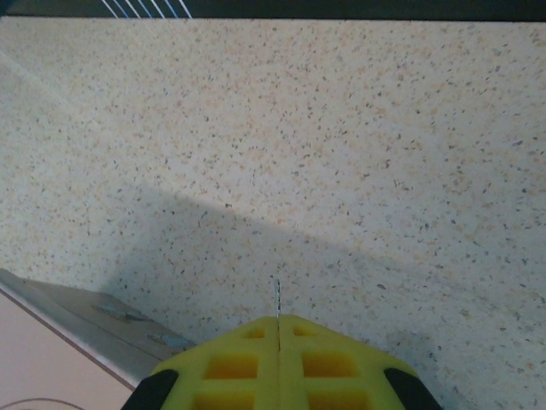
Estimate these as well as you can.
**Determine whether the spot at (266, 355) or the key near (276, 299) is closer to the camera.**
spot at (266, 355)

**quick check: the spot at (406, 308) or the spot at (63, 184) closer to cam?**
spot at (406, 308)

**What's the distance to the spot at (471, 227) from the camera position in cm? Just the number.**
17.2

**I'm trying to figure out if the spot at (477, 163) or the spot at (155, 211) is closer to the camera. Which?**
spot at (477, 163)

**Please report the distance between the lens and the spot at (493, 234). I need it in cm. Just the number.**
16.7

**Give me the direct distance from the spot at (266, 355) to the key near (276, 299). I need it in cm. Just the number.**
12.5

